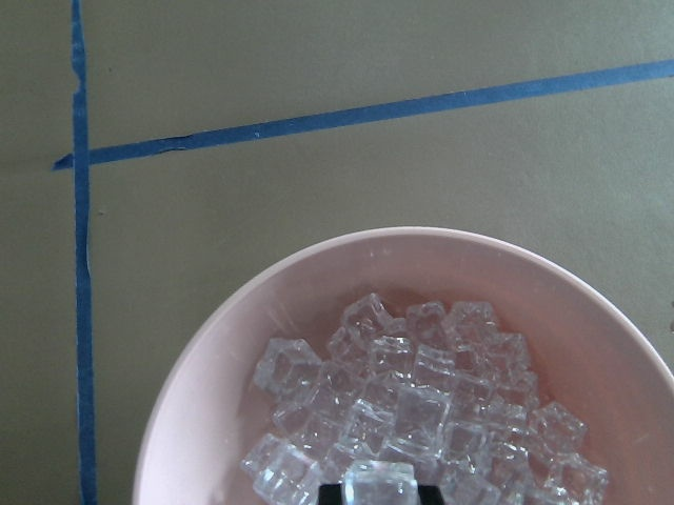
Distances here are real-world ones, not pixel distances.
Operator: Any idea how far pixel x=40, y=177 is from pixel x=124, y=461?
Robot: about 18.4 cm
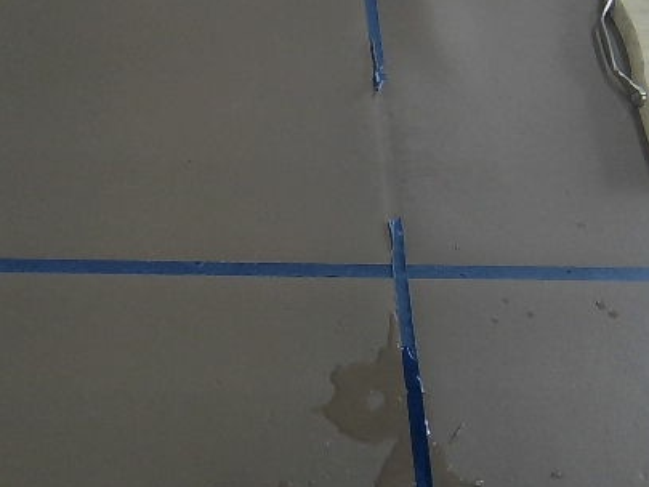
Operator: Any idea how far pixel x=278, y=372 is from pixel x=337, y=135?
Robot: about 18.3 cm
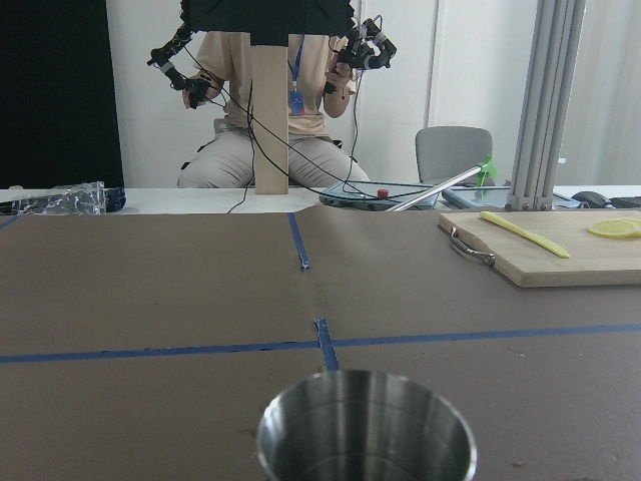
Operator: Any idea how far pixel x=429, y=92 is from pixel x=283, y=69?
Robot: about 161.7 cm
